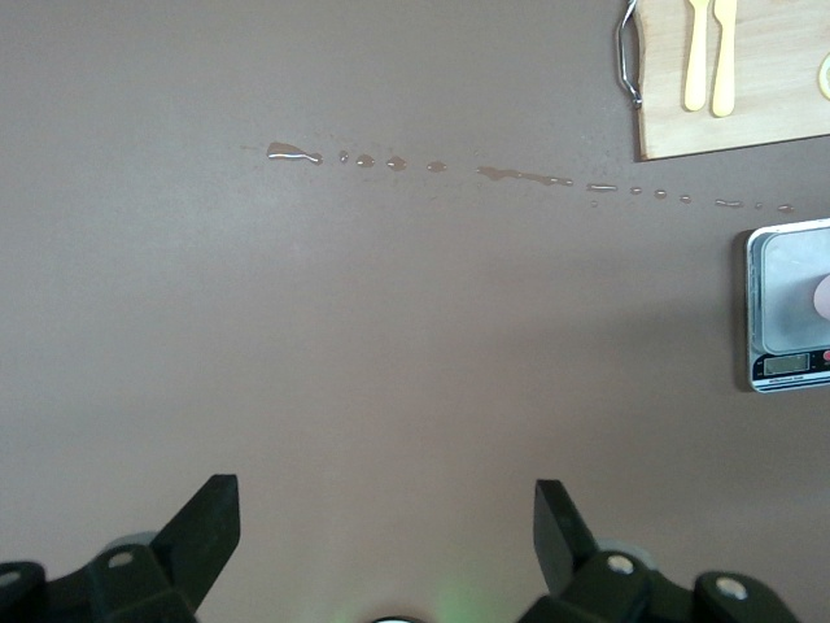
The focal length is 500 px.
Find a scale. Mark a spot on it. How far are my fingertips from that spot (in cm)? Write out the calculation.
Where the fingertips would meet: pixel (387, 507), depth ~ 16.4 cm
Scale: pixel (787, 256), depth ~ 56.7 cm
Ahead = object depth - fingertip depth = 56.7 - 16.4 = 40.3 cm
Right of the fingertips ~ 43.0 cm
Down from the fingertips ~ -13.1 cm
Straight-line distance = sqrt(ahead**2 + right**2 + down**2) = sqrt(40.3**2 + 43.0**2 + (-13.1)**2) = 60.4 cm
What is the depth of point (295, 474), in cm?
65.7
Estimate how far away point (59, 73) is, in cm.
56.4
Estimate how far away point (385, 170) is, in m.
0.586
